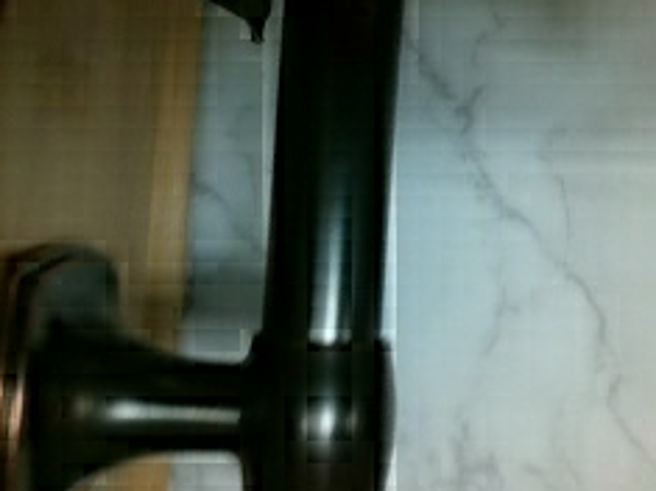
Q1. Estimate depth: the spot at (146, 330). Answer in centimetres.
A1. roughly 20.8 centimetres

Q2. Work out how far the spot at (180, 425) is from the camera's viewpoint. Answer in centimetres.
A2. roughly 14.5 centimetres

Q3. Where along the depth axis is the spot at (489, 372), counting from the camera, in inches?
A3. roughly 9.2 inches

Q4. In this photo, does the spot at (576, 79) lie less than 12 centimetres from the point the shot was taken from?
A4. nope

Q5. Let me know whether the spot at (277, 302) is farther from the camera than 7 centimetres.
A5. yep

